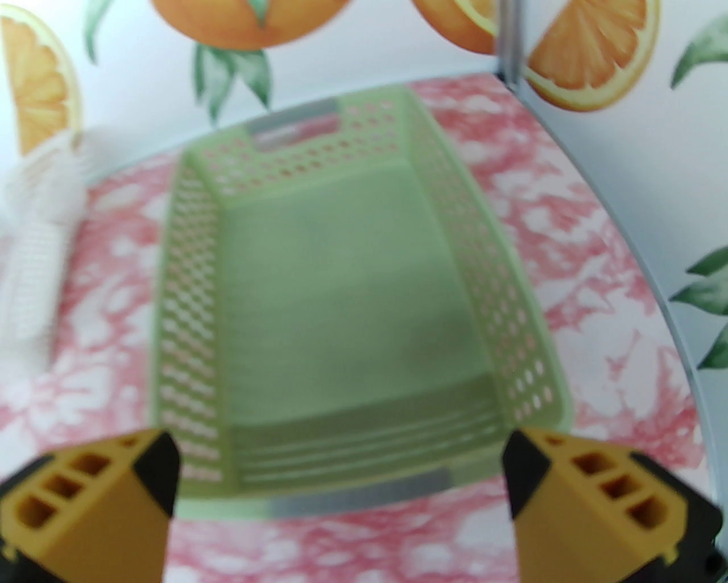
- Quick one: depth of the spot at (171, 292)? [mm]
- The distance between the camera and the spot at (171, 292) comes out to 231 mm.
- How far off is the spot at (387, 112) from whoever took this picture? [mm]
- The distance from the camera to the spot at (387, 112) is 307 mm.
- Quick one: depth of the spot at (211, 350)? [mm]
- The distance from the camera to the spot at (211, 350) is 261 mm.
